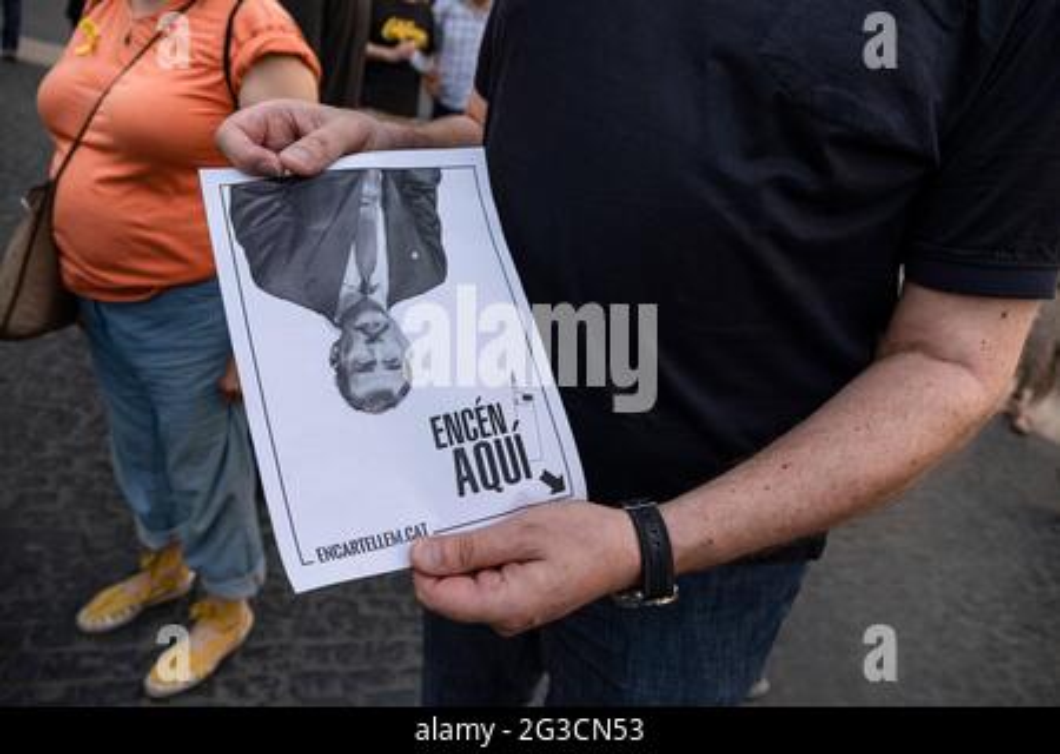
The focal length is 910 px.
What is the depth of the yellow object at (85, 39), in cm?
199.1
